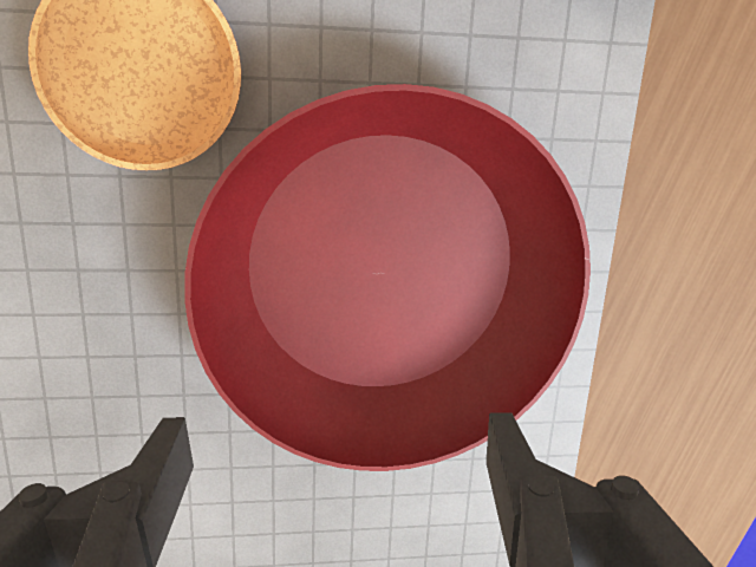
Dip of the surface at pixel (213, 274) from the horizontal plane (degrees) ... 61
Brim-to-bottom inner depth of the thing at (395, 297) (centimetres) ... 3
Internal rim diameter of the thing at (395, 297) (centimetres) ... 13
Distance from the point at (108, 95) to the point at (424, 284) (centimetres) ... 13
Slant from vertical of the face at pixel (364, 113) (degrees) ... 31
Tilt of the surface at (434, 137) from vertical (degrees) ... 38
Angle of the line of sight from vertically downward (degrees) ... 21
